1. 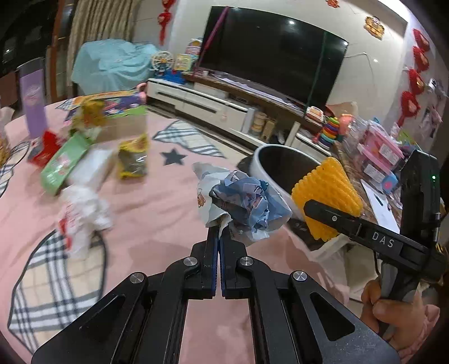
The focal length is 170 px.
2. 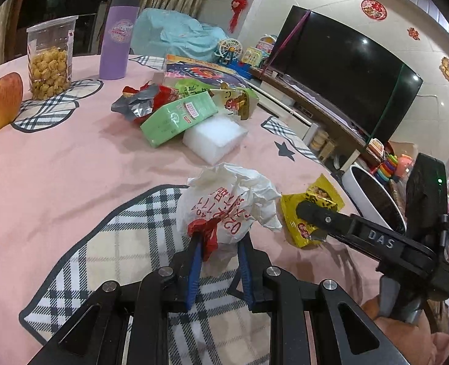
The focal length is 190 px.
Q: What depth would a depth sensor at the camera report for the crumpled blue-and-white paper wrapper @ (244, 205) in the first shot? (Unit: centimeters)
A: 12.3 centimeters
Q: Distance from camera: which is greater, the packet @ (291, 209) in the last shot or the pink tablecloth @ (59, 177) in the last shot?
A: The packet
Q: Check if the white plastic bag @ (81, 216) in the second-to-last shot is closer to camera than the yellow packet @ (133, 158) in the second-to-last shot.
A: Yes
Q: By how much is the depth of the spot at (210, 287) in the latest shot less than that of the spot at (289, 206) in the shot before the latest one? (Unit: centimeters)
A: 10.7 centimeters
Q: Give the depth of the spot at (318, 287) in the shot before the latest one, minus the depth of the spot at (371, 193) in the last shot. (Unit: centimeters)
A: -30.7 centimeters
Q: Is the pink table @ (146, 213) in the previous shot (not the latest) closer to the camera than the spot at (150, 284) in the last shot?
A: No
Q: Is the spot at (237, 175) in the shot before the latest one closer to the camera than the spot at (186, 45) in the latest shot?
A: Yes
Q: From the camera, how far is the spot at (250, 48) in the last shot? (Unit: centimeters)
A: 146.9 centimeters
